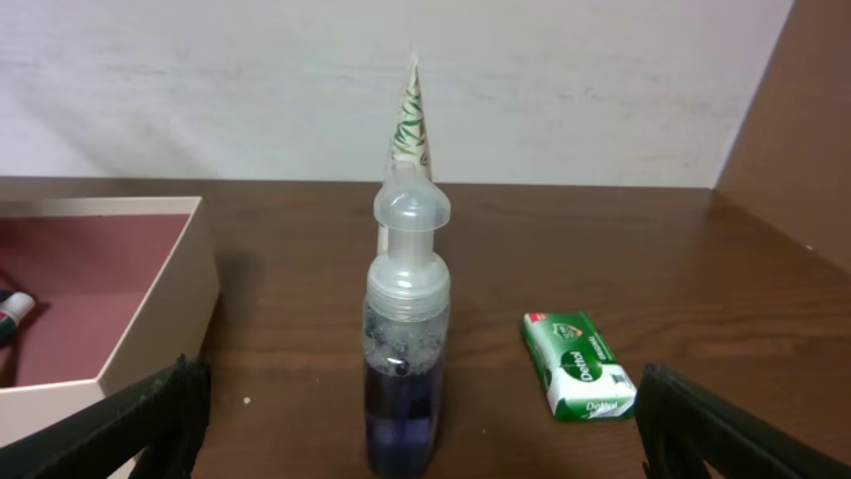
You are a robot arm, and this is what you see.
| the green soap pack overall length (cm) | 8.4 |
| the green soap pack grip opening (cm) | 5.5 |
| depth of the green soap pack (cm) | 28.1 |
